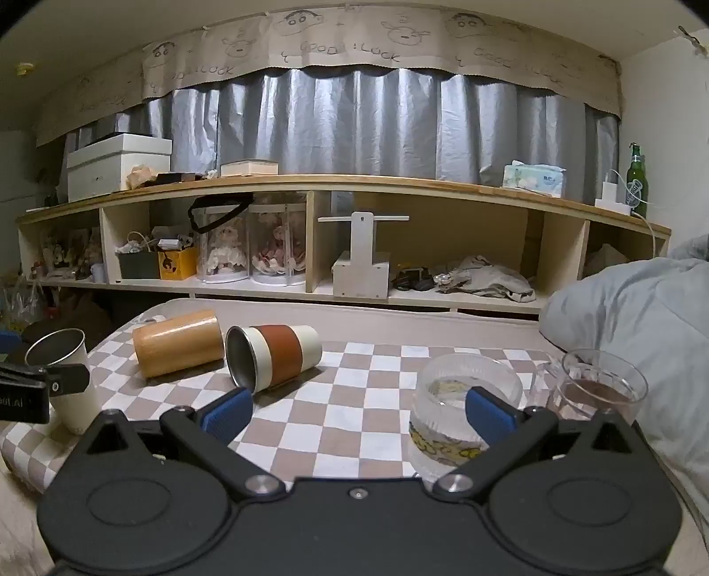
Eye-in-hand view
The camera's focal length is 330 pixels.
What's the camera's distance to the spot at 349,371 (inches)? 17.1
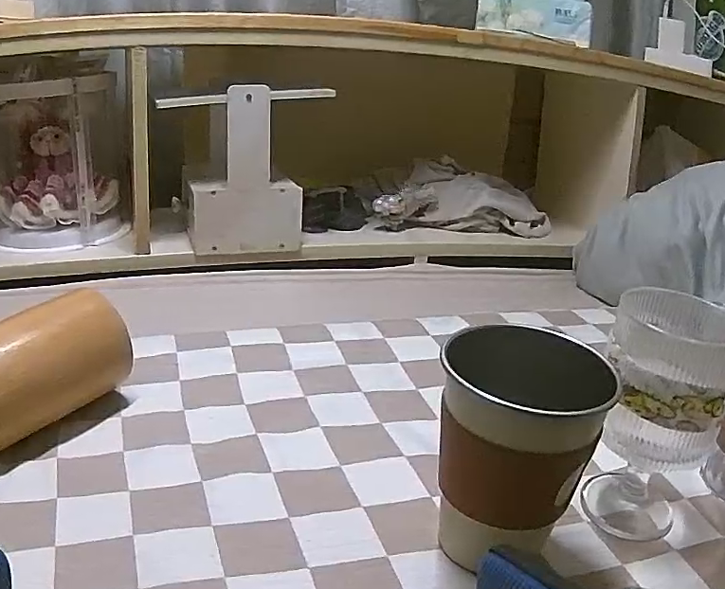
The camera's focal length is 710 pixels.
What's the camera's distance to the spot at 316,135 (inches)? 43.5
